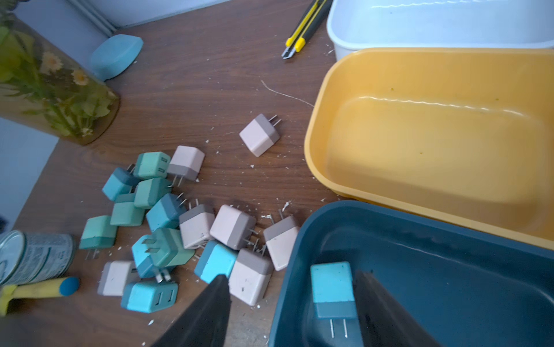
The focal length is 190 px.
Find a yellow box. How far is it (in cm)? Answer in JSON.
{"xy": [315, 120], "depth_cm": 22.6}
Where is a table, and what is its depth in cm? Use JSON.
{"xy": [210, 75], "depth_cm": 43.3}
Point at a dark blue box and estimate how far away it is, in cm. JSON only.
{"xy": [390, 222], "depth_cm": 18.1}
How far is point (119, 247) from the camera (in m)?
0.328
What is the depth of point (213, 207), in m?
0.305
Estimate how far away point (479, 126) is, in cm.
22.9
